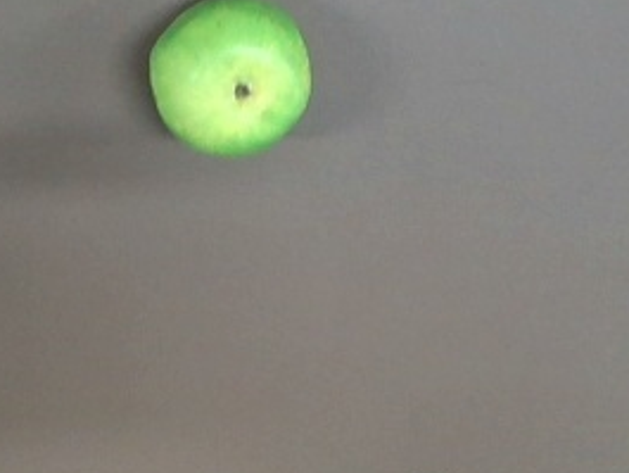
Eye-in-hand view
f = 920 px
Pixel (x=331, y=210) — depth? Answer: 51.8 cm
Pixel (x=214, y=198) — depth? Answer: 50.8 cm
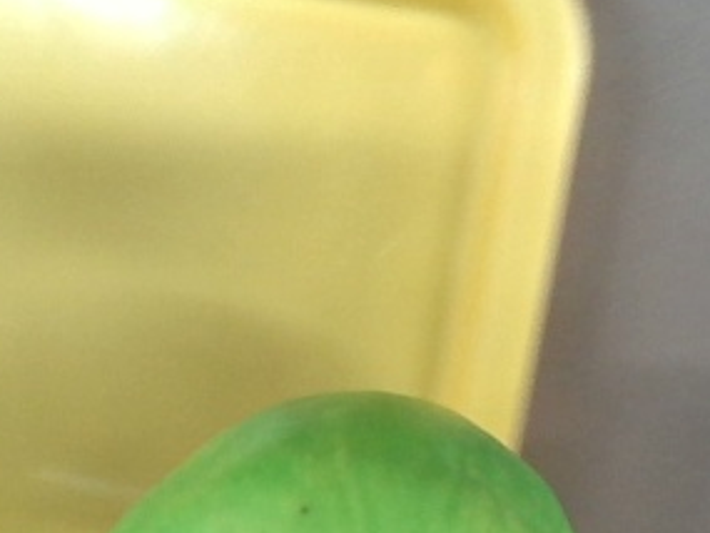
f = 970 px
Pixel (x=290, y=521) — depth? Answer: 12.5 cm
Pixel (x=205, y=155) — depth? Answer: 27.7 cm
